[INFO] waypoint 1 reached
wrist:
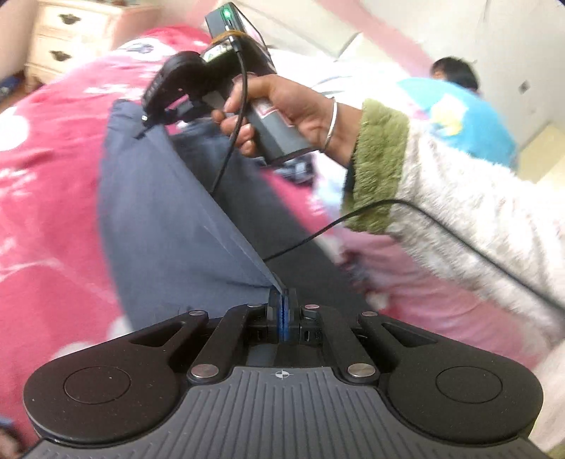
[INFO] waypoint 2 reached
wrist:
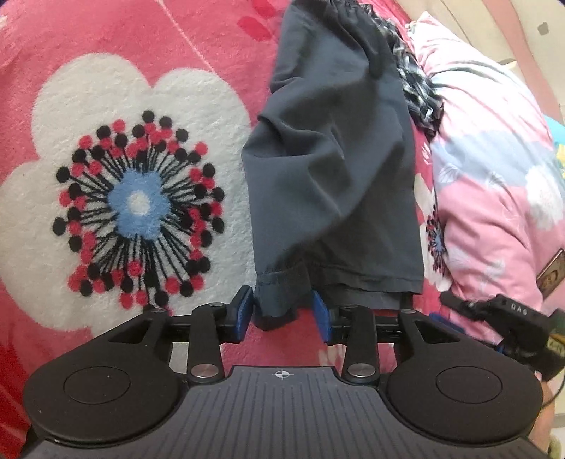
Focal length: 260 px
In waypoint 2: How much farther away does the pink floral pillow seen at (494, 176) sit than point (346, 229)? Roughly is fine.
The pink floral pillow seen at (494, 176) is 107 mm farther back.

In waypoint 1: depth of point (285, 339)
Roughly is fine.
It's roughly 104 mm from the lens.

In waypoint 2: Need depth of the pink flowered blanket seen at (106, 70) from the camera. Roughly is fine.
It's 147 mm away.

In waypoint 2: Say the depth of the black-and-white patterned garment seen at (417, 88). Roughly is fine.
472 mm from the camera.

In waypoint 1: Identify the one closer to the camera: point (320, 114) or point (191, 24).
Point (320, 114) is closest.

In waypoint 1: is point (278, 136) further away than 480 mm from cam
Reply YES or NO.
NO

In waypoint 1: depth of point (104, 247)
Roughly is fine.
Roughly 275 mm from the viewpoint.

